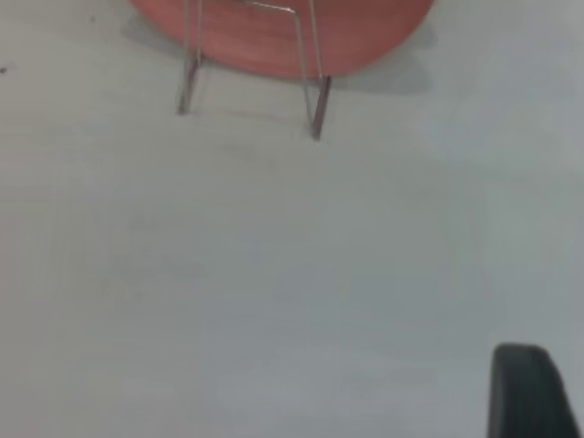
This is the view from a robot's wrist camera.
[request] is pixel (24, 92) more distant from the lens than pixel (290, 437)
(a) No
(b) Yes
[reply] (b)
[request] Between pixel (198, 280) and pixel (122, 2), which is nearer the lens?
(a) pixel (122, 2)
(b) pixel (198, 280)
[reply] (b)
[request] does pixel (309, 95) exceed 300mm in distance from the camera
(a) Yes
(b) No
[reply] (a)
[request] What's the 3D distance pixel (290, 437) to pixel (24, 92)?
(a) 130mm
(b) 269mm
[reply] (b)
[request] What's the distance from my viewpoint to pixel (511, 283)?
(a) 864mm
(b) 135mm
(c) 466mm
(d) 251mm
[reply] (c)
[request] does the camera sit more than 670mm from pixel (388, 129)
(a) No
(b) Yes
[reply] (a)
